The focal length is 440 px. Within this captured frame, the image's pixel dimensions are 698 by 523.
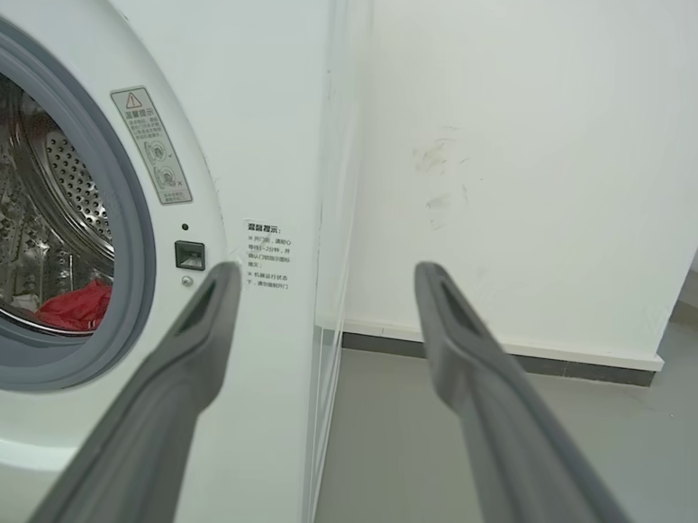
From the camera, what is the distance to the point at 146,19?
9.80 inches

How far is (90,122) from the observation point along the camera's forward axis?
0.968 ft

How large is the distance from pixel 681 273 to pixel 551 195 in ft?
1.028

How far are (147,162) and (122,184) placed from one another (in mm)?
27

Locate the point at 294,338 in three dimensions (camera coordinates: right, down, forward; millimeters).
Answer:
(-41, 57, 331)

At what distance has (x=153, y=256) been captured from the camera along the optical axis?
33.9cm

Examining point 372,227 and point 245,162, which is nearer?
point 245,162

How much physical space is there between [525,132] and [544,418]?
2.858ft

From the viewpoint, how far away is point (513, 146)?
0.858m

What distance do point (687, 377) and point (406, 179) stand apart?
2.671 ft

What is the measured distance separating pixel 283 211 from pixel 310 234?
0.024 metres

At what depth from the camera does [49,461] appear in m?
0.430

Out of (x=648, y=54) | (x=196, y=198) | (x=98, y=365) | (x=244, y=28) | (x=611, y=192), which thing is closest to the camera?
(x=244, y=28)

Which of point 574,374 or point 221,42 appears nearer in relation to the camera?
point 221,42

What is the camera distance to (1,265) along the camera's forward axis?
65.6cm

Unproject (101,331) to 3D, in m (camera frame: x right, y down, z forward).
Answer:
(-0.213, 0.060, 0.368)

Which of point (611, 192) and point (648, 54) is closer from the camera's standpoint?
point (648, 54)

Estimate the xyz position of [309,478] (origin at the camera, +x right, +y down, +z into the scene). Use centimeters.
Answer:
(-4.0, 21.4, 44.1)

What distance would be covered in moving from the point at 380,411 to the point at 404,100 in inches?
23.91

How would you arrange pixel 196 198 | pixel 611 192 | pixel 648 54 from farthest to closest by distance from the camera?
1. pixel 611 192
2. pixel 648 54
3. pixel 196 198

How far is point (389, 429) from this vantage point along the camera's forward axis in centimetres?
84.6

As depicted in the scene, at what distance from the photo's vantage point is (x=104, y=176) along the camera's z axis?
0.308m

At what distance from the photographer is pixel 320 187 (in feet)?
0.932
